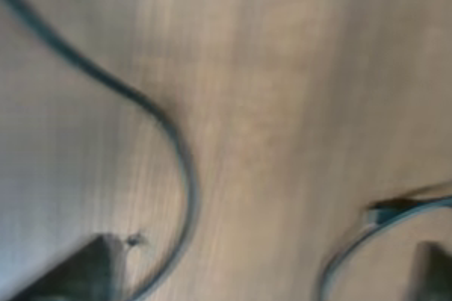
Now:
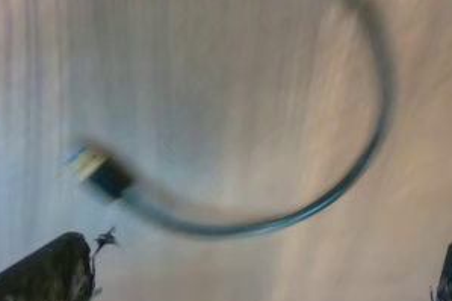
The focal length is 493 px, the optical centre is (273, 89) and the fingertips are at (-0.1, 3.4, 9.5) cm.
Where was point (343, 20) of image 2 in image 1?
[142, 121]
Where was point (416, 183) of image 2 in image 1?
[231, 262]
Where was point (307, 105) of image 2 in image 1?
[115, 197]
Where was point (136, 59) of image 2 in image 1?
out of view
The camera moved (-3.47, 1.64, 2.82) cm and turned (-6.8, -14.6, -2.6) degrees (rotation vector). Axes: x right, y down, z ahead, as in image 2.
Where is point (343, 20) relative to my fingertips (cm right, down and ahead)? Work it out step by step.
In image 1: (142, 121)
Lens distortion: small
With the camera's turn undone = (142, 121) rotated by (6.8, 14.6, 2.6) degrees = (271, 59)
Parallax in x = 271 - 343 = -72 px
Pixels from centre = 271 - 273 = -2 px
Depth = (focal length · move right - pixels from centre · move ahead) / parallax = (493 · (-3.47) - (-2) · 2.82) / (-72) = (-1710.71 - (-5.64)) / (-72) = -1705.07 / (-72) = 23.7 cm
Right of the camera = (x - centre x) · depth / focal length = (343 - 273) · 23.7 / 493 = 3.4 cm
Down from the camera = (y - centre y) · depth / focal length = (20 - 89) · 23.7 / 493 = -3.3 cm
From the fingertips = (right, down, depth) - fingertips = (3.4, -3.3, 23.7) - (-0.1, 3.4, 9.5) = (3.5, -6.7, 14.2) cm
If I closed now, would that point be between the fingertips? no
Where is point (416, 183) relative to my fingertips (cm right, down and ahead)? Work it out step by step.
In image 1: (231, 262)
Lens distortion: small
With the camera's turn undone = (231, 262) rotated by (6.8, 14.6, 2.6) degrees = (351, 200)
Parallax in x = 351 - 416 = -65 px
Pixels from centre = 351 - 273 = 78 px
Depth = (focal length · move right - pixels from centre · move ahead) / parallax = (493 · (-3.47) - 78 · 2.82) / (-65) = (-1710.71 - 219.96) / (-65) = -1930.67 / (-65) = 29.7 cm
Right of the camera = (x - centre x) · depth / focal length = (416 - 273) · 29.7 / 493 = 8.6 cm
Down from the camera = (y - centre y) · depth / focal length = (183 - 89) · 29.7 / 493 = 5.7 cm
From the fingertips = (right, down, depth) - fingertips = (8.6, 5.7, 29.7) - (-0.1, 3.4, 9.5) = (8.7, 2.3, 20.2) cm
If I closed now, would that point be between the fingertips? no
